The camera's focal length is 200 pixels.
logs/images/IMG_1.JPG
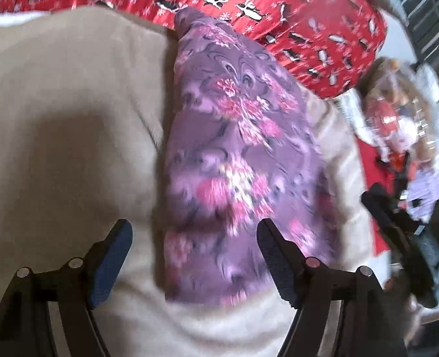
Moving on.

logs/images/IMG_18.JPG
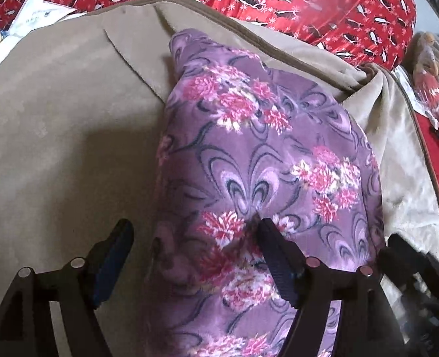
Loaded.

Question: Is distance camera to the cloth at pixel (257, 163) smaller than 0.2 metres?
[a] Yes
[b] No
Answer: [a]

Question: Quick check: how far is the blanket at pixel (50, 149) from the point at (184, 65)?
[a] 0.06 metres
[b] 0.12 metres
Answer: [b]

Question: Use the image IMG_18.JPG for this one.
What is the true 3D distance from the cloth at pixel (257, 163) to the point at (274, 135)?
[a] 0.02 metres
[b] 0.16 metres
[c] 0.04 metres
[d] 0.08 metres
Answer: [a]

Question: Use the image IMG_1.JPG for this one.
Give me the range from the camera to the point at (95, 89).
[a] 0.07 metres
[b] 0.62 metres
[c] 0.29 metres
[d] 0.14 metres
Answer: [d]

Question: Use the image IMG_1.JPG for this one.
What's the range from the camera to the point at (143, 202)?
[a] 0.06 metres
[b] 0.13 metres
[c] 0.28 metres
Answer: [b]

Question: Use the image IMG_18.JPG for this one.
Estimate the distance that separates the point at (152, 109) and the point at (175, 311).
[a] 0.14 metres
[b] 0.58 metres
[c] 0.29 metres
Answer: [a]

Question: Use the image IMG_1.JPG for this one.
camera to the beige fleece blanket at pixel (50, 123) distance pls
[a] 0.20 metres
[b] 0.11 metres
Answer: [b]

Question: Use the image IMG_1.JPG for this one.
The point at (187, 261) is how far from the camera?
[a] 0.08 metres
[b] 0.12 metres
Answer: [b]

